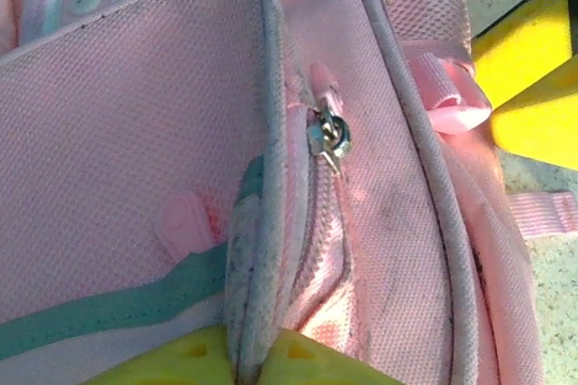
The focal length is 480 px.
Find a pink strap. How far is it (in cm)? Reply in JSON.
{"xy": [542, 214], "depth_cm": 28.0}
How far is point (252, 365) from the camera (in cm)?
7.5
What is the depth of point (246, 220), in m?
0.084
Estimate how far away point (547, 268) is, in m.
0.270
